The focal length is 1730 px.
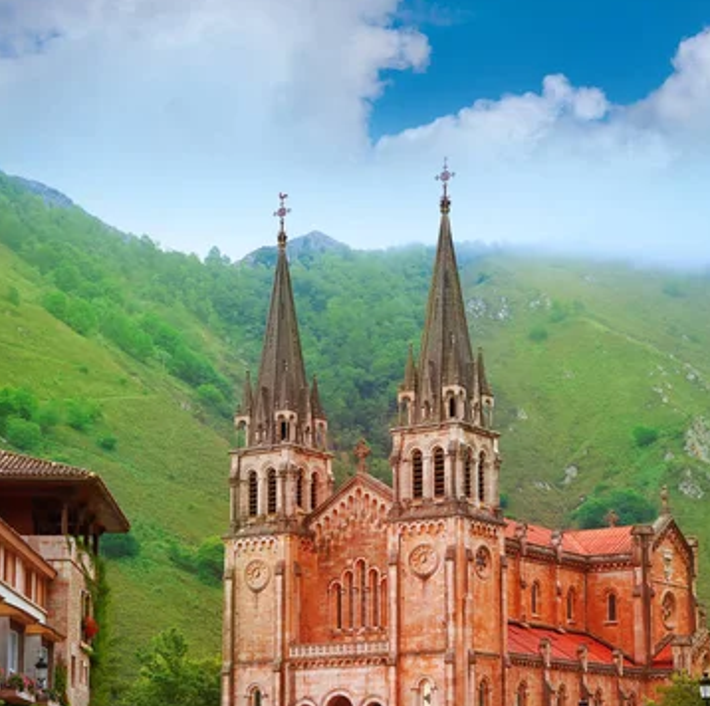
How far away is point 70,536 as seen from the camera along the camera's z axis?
64.1 m

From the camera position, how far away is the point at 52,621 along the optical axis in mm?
62404

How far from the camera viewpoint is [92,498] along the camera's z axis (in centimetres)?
6404

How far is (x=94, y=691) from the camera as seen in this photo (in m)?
70.2

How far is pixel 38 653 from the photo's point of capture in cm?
6026

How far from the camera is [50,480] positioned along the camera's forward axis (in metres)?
60.0

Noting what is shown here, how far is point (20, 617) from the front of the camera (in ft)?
180

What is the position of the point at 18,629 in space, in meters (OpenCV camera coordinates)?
(-10.87, 8.95, 56.55)

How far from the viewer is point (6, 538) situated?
173 feet

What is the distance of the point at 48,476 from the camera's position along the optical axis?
2358 inches
